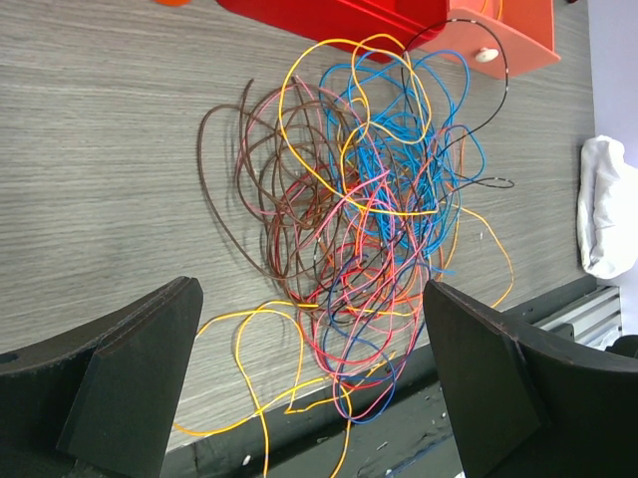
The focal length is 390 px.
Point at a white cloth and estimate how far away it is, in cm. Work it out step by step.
Pixel: (608, 198)
Edge pixels: (607, 137), (607, 278)
Size in the image = 278 - 137 = 141 px
Real size ≈ 20.9 cm
Distance from the camera = focal length × real size / size in the image = 390 × 20.9 / 141 = 57.8 cm
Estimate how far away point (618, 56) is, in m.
0.64
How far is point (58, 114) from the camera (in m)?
0.21
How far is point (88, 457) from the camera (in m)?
0.08
